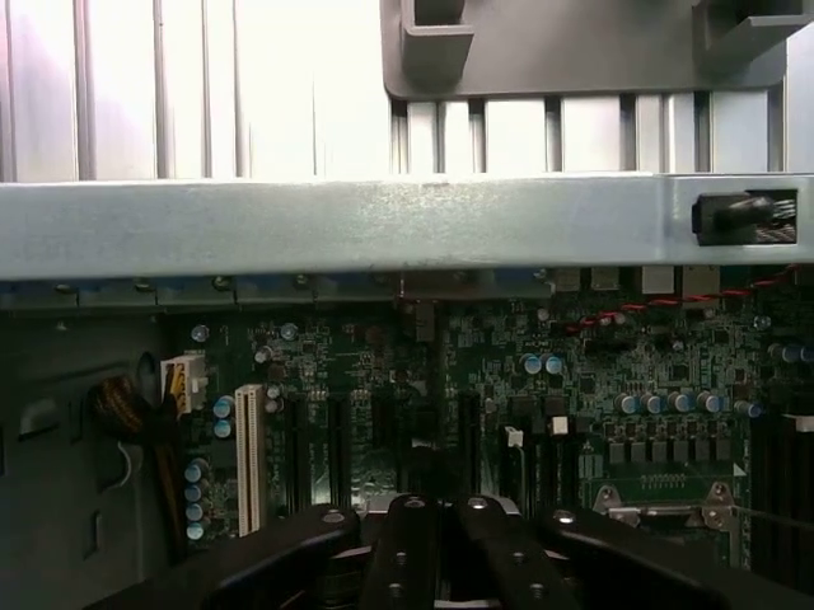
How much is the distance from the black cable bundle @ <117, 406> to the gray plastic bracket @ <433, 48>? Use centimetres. 19.7 centimeters
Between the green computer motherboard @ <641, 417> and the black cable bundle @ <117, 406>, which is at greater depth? the green computer motherboard
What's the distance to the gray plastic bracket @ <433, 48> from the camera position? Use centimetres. 22.8 centimeters
